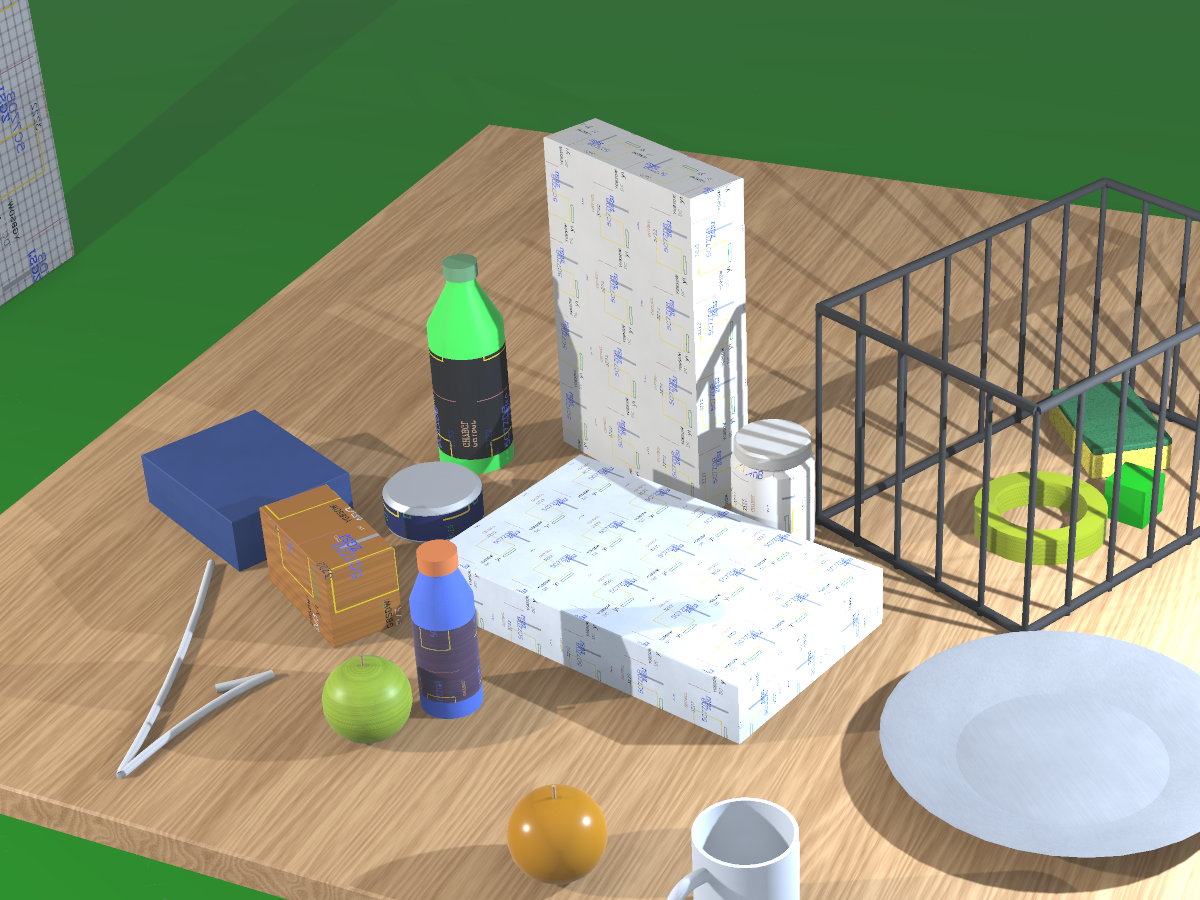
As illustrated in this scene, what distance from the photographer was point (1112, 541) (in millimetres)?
1781

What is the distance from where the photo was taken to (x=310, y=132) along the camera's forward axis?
15.737 ft

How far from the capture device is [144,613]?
6.058ft

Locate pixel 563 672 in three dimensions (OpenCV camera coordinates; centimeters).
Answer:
(-2.8, 17.2, 174.8)

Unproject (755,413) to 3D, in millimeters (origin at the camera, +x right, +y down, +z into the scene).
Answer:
(143, -34, 2079)

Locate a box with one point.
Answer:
(648, 306)

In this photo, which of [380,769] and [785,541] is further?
[785,541]

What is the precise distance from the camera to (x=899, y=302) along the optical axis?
2257 mm

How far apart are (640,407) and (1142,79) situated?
318.6cm

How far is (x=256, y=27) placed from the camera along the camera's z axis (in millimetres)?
5377

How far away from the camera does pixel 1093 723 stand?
1655mm

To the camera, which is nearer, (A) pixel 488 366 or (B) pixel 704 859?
(B) pixel 704 859

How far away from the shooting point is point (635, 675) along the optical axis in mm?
1703

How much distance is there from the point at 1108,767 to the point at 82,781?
29.26 inches

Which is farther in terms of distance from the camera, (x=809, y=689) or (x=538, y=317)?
(x=538, y=317)

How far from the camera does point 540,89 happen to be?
16.220ft

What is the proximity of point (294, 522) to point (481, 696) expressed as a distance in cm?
22.7

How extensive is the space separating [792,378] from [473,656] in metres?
0.568
